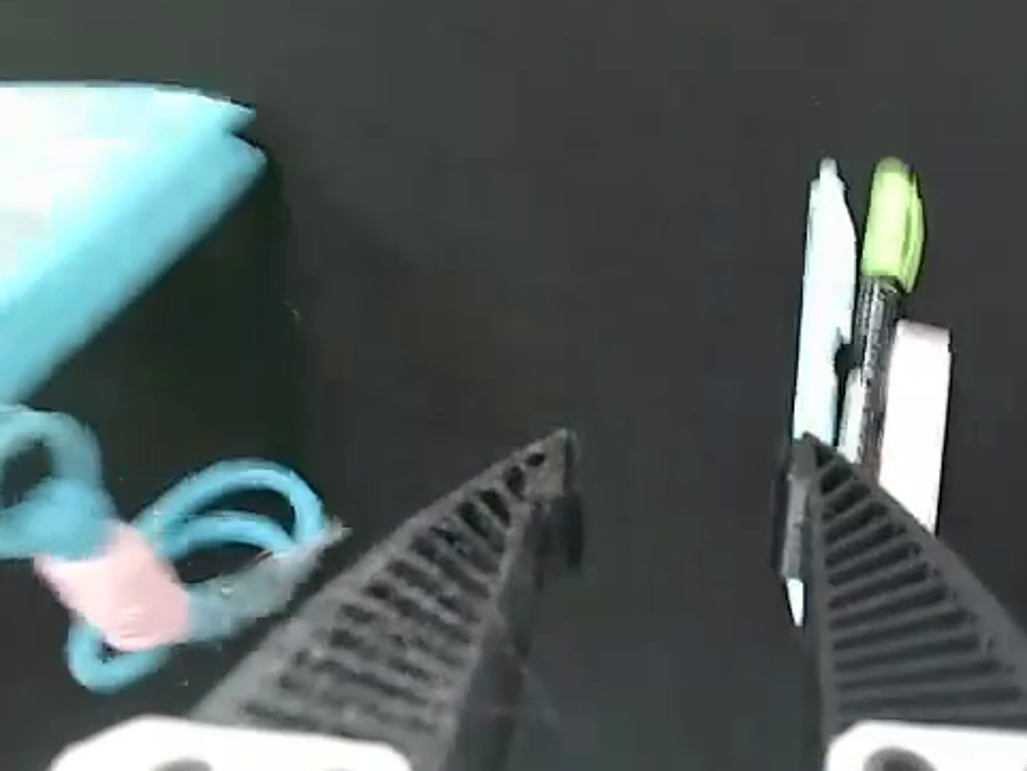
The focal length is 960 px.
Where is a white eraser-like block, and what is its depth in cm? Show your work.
Position in the image: (914, 417)
Opposite edges: (885, 423), (944, 428)
Size in the image = sqrt((944 - 885)^2 + (428 - 423)^2) = 59 px
Actual size: about 1.7 cm
Depth = focal length * actual size / size in the image = 960 * 1.7 / 59 = 27.7 cm
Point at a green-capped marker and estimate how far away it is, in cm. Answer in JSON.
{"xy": [885, 257], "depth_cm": 28.9}
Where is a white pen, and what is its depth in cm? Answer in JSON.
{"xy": [818, 300], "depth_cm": 28.9}
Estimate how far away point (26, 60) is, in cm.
32.2
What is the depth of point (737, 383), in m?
0.281
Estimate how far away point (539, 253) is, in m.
0.298
